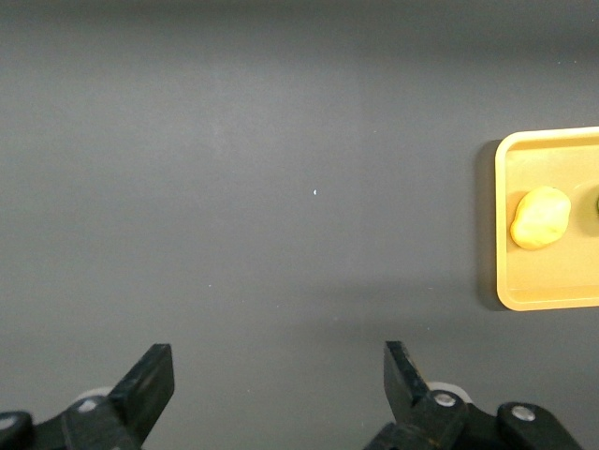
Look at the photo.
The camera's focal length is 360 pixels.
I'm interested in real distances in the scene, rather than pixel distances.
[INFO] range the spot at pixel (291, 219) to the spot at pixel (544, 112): 410 mm
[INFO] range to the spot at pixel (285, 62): 532 mm
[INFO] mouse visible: nope
